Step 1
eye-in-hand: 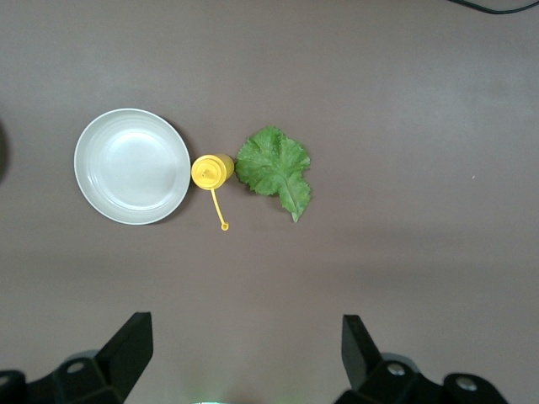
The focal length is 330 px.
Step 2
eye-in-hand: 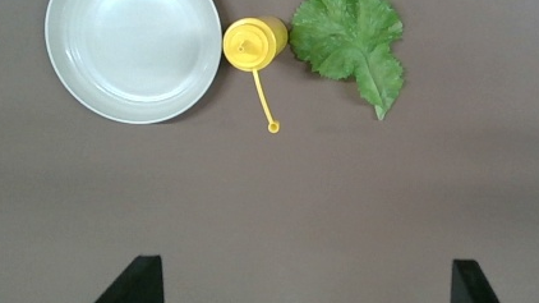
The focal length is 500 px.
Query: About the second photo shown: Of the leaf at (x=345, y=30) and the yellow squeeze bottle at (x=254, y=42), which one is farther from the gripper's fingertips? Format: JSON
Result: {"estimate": "leaf"}
